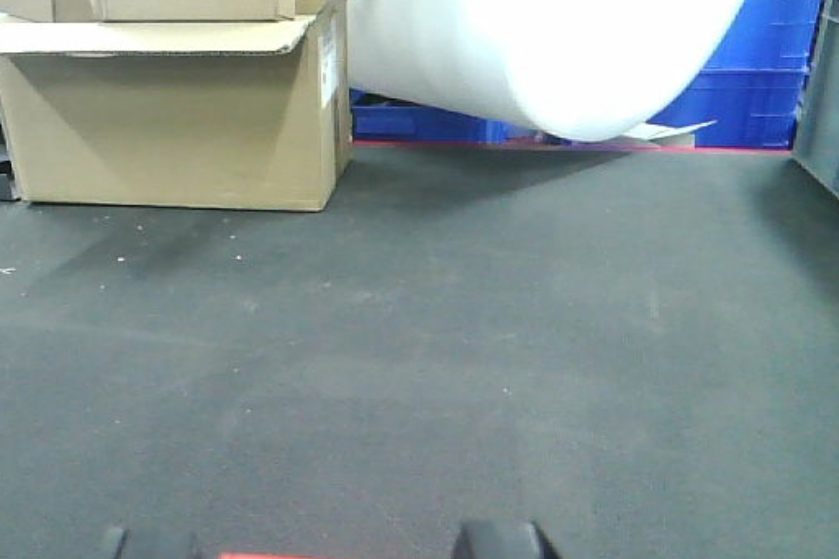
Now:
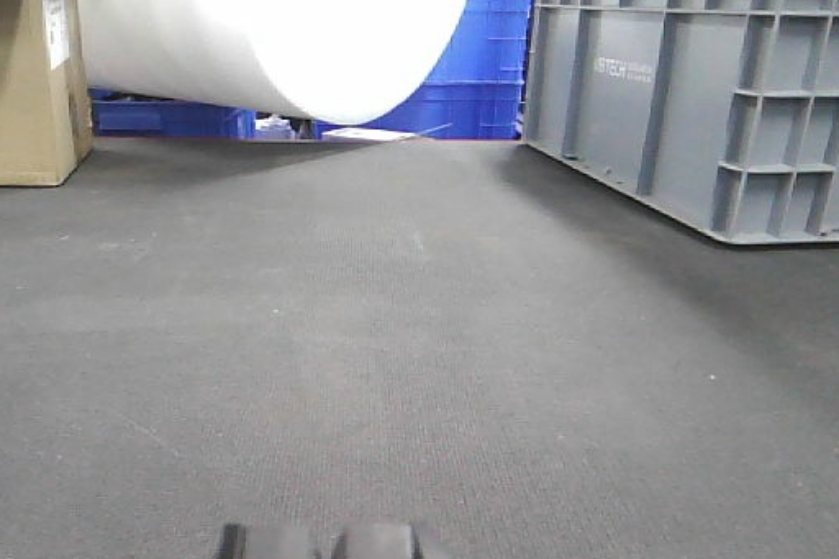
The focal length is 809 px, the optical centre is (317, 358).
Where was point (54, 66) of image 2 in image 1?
[325, 104]
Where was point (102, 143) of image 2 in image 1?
[358, 152]
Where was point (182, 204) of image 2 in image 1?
[428, 240]
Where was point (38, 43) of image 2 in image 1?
[313, 88]
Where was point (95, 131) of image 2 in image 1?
[352, 135]
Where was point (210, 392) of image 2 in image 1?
[443, 481]
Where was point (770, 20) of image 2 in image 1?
out of view
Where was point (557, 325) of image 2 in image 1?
[781, 434]
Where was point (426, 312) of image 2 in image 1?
[649, 403]
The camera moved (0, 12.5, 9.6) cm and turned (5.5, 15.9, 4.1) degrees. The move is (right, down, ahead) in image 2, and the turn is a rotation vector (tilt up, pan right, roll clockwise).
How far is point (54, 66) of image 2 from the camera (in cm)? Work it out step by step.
In image 1: (325, 104)
Lens distortion: small
Corrected for the turn = (325, 104) rotated by (-5.5, -15.9, -4.1) degrees = (82, 188)
Parallax in y = 188 − 66 = 122 px
Pixels from centre = 188 − 358 = -170 px
Depth = (focal length × move down − pixels from centre × move ahead) / parallax = (809 × 12.5 − (-170) × 9.6) / 122 = (10112.5 − (-1632)) / 122 = 11744.5 / 122 = 96.3 cm
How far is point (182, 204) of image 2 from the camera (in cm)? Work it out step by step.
In image 1: (428, 240)
Lens distortion: small
Corrected for the turn = (428, 240) rotated by (-5.5, -15.9, -4.1) degrees = (196, 319)
Parallax in y = 319 − 204 = 115 px
Pixels from centre = 319 − 358 = -39 px
Depth = (focal length × move down − pixels from centre × move ahead) / parallax = (809 × 12.5 − (-39) × 9.6) / 115 = (10112.5 − (-374.4)) / 115 = 10486.9 / 115 = 91.2 cm
